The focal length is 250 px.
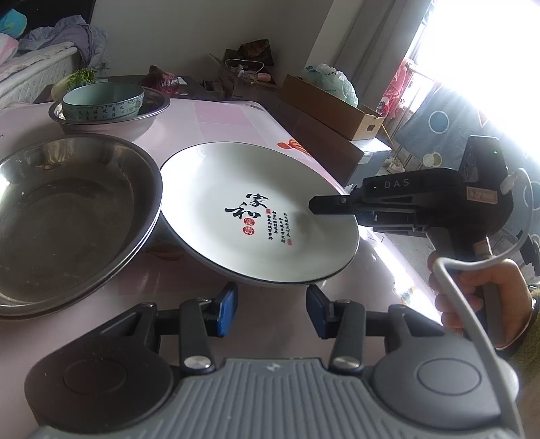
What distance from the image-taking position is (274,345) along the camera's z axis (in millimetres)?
154

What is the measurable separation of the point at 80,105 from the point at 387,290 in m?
0.38

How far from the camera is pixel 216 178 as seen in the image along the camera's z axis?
0.788 ft

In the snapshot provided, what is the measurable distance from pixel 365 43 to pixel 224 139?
136.7cm

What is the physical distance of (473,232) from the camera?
5.93 inches

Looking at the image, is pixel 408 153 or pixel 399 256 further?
pixel 408 153

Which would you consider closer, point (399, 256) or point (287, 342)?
point (287, 342)

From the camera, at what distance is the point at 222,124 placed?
377 mm

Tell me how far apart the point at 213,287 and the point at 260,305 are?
3.5 centimetres

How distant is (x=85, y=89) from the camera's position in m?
0.23

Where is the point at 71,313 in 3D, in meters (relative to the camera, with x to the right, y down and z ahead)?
(-0.127, 0.052, 0.114)

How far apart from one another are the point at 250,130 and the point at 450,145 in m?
2.10

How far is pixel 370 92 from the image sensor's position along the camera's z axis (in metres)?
1.19

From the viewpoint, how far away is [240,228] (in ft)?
0.69

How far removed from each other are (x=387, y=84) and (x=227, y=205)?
1.34m

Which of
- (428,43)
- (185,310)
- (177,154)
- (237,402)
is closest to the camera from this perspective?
(237,402)

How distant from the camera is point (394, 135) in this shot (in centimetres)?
218.2

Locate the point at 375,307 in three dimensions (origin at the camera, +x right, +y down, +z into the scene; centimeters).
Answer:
(9.2, 6.8, 20.4)

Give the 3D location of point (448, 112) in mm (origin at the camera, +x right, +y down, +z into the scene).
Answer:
(1519, -1028, 1613)

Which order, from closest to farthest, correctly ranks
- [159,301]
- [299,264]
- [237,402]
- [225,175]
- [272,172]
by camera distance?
[237,402] < [159,301] < [299,264] < [225,175] < [272,172]

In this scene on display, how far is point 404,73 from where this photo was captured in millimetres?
1849

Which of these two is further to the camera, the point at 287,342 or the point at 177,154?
the point at 177,154

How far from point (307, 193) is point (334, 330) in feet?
0.64
